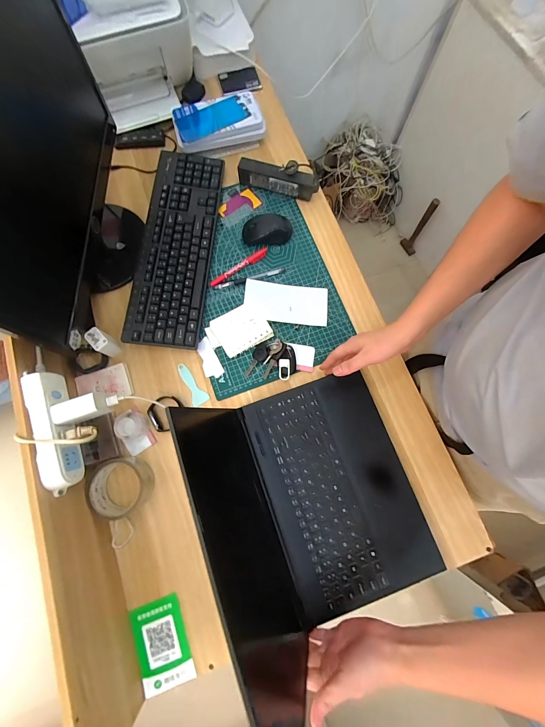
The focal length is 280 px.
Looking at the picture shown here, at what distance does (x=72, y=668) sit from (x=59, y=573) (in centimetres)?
10.5

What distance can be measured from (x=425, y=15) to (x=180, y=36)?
2.724ft

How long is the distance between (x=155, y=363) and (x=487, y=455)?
1.787ft

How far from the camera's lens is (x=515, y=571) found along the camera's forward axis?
0.899m

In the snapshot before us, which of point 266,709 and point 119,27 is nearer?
point 266,709

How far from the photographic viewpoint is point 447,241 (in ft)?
4.522

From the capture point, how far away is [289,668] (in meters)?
0.383

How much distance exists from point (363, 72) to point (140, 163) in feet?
3.180

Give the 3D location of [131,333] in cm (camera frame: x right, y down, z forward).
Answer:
(-26.2, -5.6, 52.2)

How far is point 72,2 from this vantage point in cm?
55.2

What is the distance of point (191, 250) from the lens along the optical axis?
1.872 feet

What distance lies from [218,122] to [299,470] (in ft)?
2.468

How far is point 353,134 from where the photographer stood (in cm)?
123.1

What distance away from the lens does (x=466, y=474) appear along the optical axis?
0.510 m

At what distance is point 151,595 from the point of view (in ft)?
1.495

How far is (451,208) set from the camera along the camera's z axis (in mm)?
1338

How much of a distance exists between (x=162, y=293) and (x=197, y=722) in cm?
151.4

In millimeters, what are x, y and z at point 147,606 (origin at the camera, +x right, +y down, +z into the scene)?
(-203, 393, 453)

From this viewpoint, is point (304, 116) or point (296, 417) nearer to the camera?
point (296, 417)

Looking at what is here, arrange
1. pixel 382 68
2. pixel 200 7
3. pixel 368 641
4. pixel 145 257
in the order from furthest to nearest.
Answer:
pixel 382 68 > pixel 200 7 > pixel 145 257 > pixel 368 641

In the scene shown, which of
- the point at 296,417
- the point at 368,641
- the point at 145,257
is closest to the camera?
the point at 368,641

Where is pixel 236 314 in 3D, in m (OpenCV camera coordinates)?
(-0.072, -0.097, 0.553)
